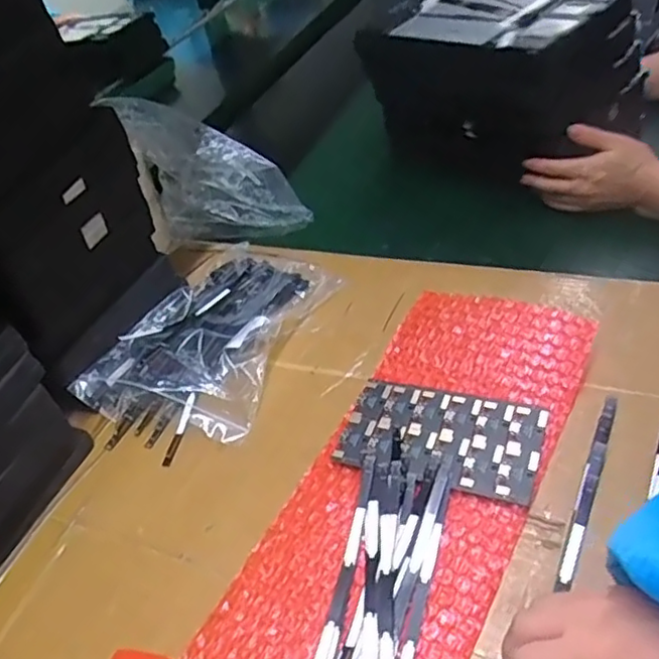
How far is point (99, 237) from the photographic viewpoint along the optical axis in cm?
51.9

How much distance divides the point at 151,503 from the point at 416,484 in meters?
0.188

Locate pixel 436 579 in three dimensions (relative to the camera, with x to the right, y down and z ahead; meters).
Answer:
(0.062, 0.145, 0.367)

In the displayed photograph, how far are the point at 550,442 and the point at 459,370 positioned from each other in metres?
0.088

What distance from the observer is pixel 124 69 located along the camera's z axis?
1274 mm

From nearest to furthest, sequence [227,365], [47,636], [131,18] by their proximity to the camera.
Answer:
[47,636]
[227,365]
[131,18]

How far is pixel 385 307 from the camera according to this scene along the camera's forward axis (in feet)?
1.851

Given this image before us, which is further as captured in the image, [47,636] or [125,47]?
[125,47]

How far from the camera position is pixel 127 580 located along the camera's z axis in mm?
407

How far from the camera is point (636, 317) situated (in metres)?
0.495

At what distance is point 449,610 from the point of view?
353 mm

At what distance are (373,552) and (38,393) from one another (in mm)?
252

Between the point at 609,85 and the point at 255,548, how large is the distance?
538 mm

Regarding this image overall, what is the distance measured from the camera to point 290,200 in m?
0.637

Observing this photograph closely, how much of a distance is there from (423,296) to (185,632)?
0.309 m

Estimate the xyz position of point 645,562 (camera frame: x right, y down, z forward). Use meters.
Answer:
(0.137, 0.101, 0.276)

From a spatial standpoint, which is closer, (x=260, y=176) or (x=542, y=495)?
(x=542, y=495)

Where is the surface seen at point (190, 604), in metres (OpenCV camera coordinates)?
(-0.084, 0.167, 0.385)

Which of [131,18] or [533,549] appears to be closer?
[533,549]

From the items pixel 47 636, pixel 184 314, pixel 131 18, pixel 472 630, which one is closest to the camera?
pixel 472 630

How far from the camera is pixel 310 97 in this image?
1.649m

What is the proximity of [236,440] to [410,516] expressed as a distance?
14.6 centimetres

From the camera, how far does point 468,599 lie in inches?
14.00
